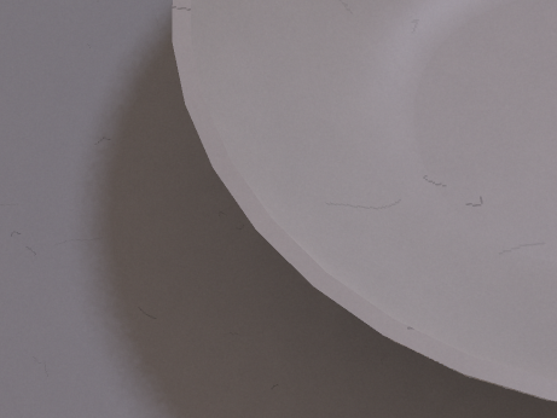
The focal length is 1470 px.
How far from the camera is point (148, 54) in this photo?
0.284 meters

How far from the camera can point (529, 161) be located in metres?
0.266

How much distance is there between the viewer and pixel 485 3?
284mm

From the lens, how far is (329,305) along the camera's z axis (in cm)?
25.6

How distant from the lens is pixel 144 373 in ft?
0.820

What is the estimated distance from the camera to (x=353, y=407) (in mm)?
247

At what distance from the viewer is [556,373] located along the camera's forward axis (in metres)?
0.224

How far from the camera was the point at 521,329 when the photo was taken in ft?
0.794

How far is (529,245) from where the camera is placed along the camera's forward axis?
0.258 meters
